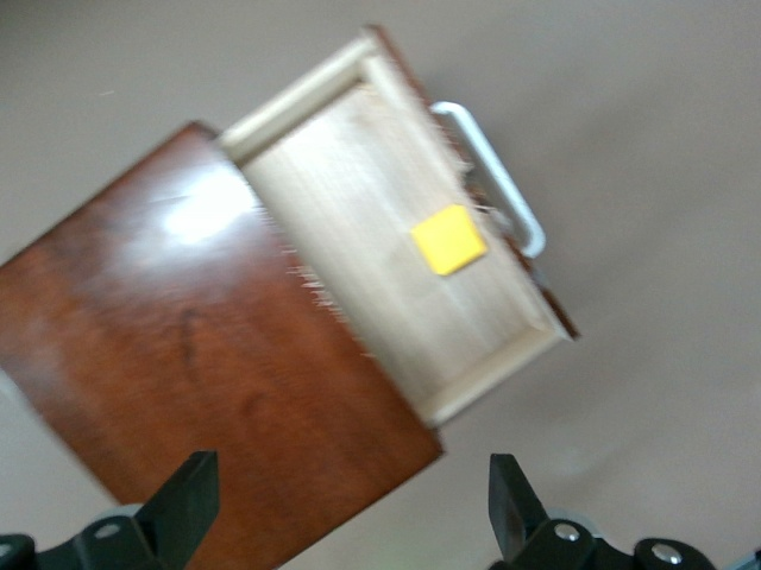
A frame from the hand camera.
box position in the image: 180,320
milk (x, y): No milk in this image.
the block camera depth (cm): 42.9
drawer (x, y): 358,203
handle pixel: 494,179
